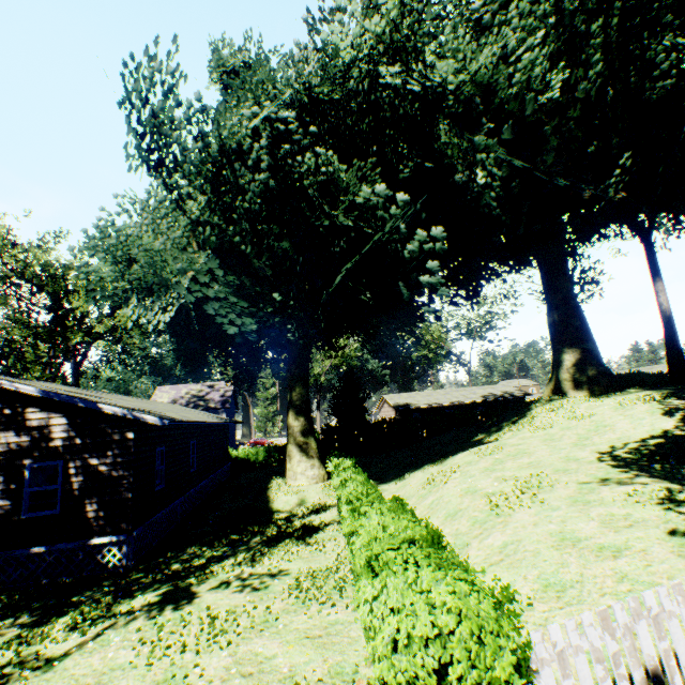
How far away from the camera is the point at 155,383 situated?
79188 millimetres

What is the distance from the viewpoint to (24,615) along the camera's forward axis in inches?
335

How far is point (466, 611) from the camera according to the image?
329cm

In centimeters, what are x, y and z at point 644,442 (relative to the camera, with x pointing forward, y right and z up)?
(1232, 1088, -360)

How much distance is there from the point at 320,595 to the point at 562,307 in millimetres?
20421

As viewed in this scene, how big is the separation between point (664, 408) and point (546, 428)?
4.52 metres

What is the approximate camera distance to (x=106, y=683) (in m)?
5.86

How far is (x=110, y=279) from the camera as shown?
52.3 ft

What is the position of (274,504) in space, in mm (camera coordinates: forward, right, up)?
(16938, -3361, -8019)

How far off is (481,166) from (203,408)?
45068 mm

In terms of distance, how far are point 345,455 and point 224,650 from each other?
14.2 m

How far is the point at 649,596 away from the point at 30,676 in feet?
32.4

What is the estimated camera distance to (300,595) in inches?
321

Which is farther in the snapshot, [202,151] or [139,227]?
[139,227]

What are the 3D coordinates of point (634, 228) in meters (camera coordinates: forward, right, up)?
(21.73, 18.51, 7.23)

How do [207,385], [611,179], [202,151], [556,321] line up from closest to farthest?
[202,151], [611,179], [556,321], [207,385]

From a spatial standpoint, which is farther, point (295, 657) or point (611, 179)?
point (611, 179)

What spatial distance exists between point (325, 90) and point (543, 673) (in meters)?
15.5

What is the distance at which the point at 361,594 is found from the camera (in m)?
4.01

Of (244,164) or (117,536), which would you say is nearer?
(117,536)

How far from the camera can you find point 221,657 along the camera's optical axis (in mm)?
6219

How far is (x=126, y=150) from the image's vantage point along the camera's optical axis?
1121 cm

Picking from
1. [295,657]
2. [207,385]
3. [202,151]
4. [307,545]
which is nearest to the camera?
[295,657]
